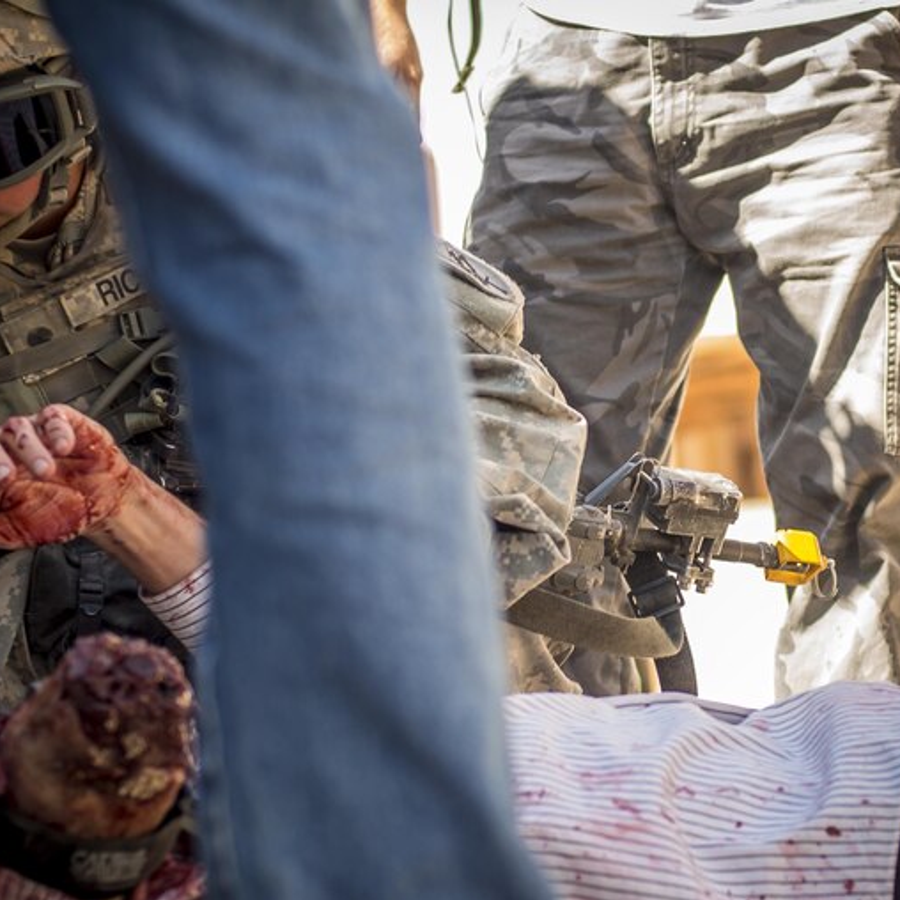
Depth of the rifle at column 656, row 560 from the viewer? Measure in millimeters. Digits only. 3271
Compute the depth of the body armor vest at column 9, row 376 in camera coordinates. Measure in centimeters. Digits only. 308.7
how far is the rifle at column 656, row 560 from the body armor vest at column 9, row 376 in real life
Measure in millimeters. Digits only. 756
